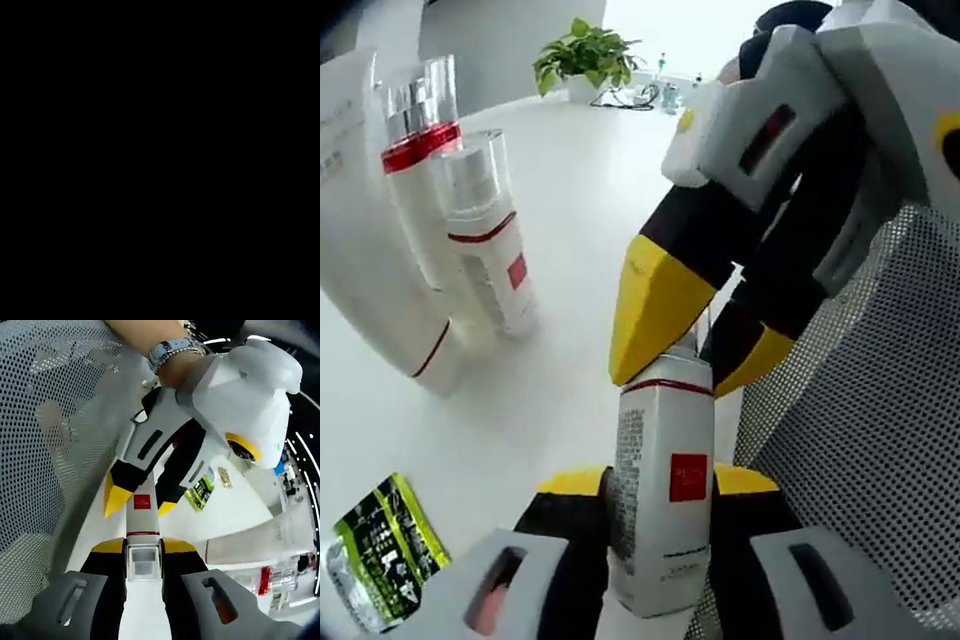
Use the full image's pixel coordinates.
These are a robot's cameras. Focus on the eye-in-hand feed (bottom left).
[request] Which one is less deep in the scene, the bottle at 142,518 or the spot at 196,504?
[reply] Going with the bottle at 142,518.
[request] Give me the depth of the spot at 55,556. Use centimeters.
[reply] Maybe 10.5 cm.
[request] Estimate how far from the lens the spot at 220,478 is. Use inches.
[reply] I'd say 14.4 in.
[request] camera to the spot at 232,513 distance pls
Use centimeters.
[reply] Roughly 33.8 cm from the viewpoint.
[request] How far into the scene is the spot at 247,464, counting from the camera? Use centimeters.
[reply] Approximately 324.3 cm.
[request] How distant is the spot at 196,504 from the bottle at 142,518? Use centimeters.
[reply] Straight line: 16.3 cm.
